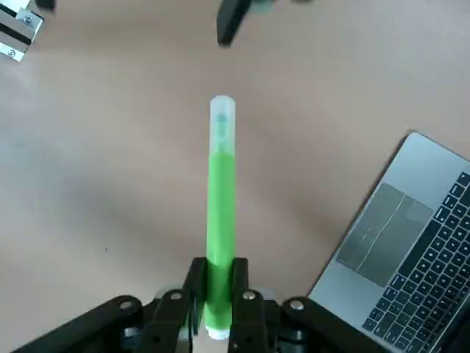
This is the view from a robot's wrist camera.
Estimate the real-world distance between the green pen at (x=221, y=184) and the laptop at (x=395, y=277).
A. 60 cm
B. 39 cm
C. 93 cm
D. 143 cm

B. 39 cm

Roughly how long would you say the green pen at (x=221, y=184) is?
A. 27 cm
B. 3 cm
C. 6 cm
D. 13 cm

D. 13 cm

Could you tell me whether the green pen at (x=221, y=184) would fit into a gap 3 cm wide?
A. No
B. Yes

B. Yes

